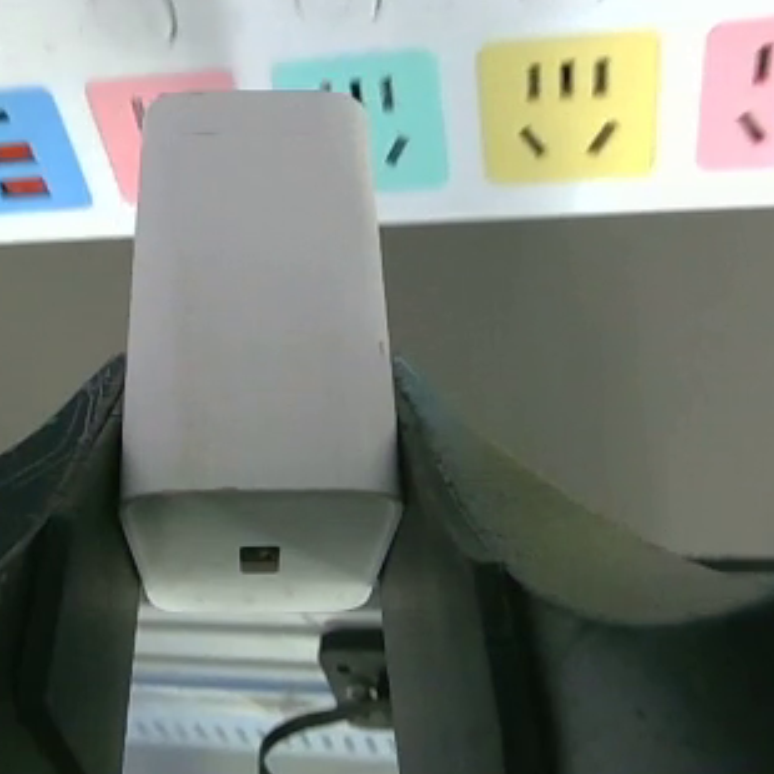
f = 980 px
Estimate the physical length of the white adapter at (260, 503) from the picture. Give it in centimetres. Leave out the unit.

6.9

